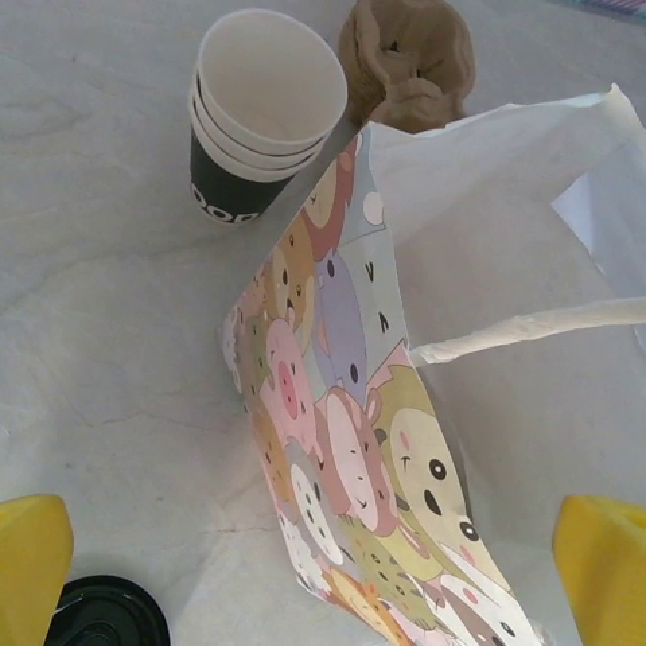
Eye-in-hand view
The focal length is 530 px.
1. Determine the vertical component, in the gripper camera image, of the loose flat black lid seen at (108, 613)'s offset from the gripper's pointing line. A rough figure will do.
22 centimetres down
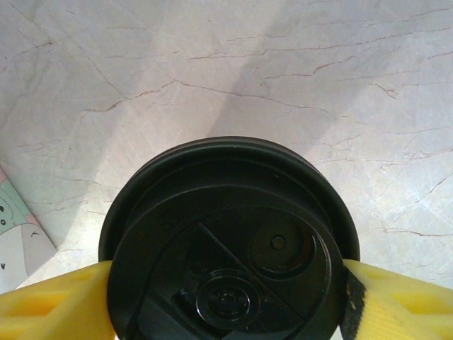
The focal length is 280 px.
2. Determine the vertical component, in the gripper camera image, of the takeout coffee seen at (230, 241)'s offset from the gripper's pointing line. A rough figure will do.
2 centimetres up
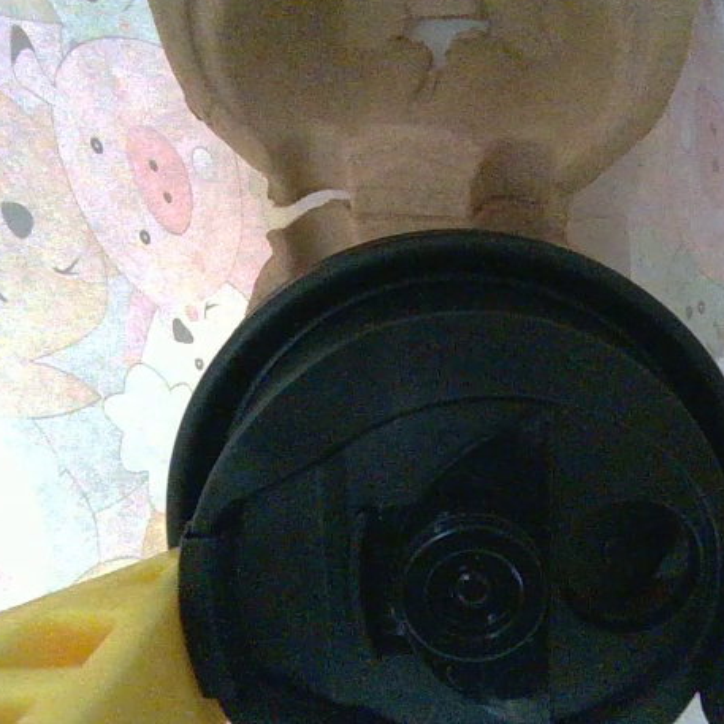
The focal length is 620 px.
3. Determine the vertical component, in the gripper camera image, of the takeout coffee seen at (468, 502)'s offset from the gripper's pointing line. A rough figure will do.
2 centimetres up
